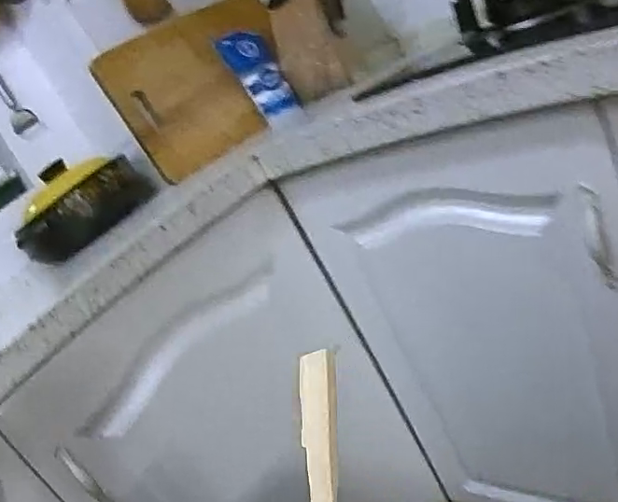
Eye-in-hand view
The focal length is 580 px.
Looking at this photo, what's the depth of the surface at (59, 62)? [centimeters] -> 106.7cm
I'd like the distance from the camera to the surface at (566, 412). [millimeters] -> 657mm
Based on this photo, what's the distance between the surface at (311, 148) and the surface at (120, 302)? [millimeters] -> 279mm
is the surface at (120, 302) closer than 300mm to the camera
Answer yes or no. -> no
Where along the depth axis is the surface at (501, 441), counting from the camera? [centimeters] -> 78.4cm
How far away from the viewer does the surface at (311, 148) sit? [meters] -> 0.668m
